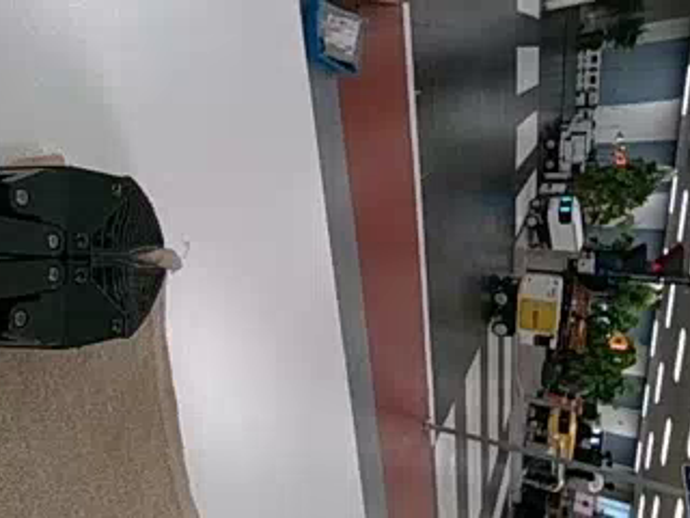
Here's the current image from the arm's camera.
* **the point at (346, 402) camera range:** 1.6 feet
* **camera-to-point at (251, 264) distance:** 1.1 feet
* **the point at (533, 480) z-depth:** 26.6 feet
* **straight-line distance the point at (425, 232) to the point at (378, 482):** 5.5 feet
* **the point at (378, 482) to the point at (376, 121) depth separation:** 1.6 feet
